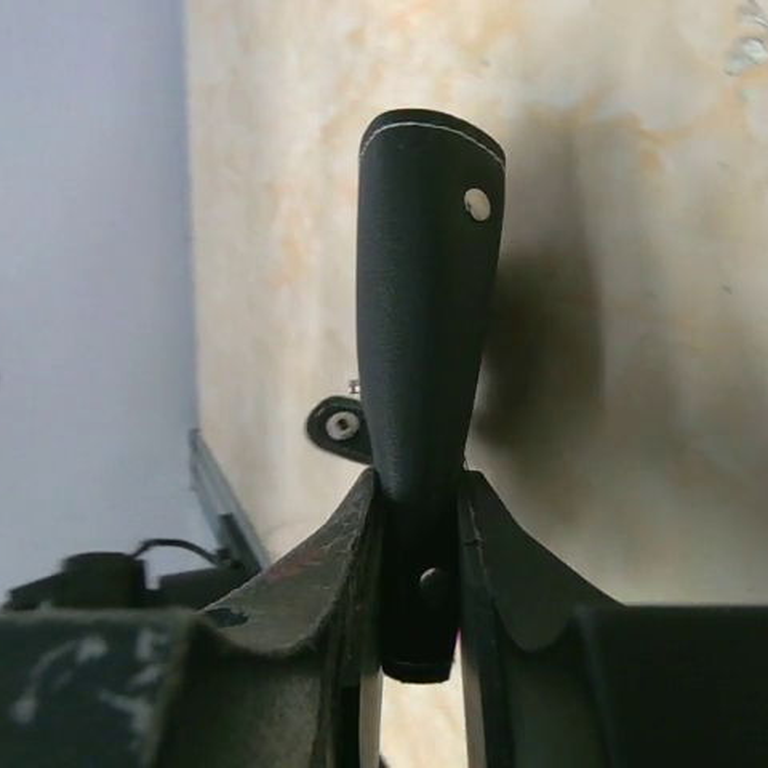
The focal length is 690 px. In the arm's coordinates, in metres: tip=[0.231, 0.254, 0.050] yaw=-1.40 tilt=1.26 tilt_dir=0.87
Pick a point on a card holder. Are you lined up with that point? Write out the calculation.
Card holder: pixel (423, 304)
Spot straight below the gripper: (578, 470)
Gap right in the picture ≈ 0.014 m (measured in the arm's xy plane; from this camera angle, the point appears left of the landing spot)
Gap up in the picture ≈ 0.037 m
Picture right, in the arm's axes = (cos(yaw), sin(yaw)) = (cos(-1.40), sin(-1.40)) = (0.170, -0.985)
Picture up, in the arm's axes = (-sin(yaw), cos(yaw)) = (0.985, 0.170)
Move = gap right × picture right + gap up × picture up = 0.014 × (0.170, -0.985) + 0.037 × (0.985, 0.170) = (0.039, -0.007) m
Target = tip + move = (0.231, 0.254) + (0.039, -0.007) = (0.270, 0.247) m
Length of the move = √(0.039² + (-0.007)²) = 0.040 m
Lined up (within 0.02 m)? 0.040 ≥ 0.02, so no
